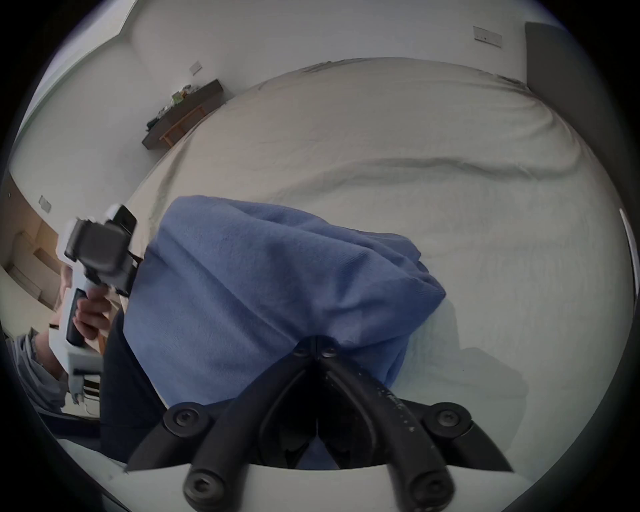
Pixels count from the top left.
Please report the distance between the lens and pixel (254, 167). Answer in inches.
9.5 inches
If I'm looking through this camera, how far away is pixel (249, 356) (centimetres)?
10.8 centimetres
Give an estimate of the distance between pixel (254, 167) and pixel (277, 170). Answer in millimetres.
52 millimetres
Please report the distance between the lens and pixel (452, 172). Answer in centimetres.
14.3 centimetres
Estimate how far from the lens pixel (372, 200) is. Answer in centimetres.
15.6 centimetres
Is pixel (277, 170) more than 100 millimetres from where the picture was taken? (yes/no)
yes
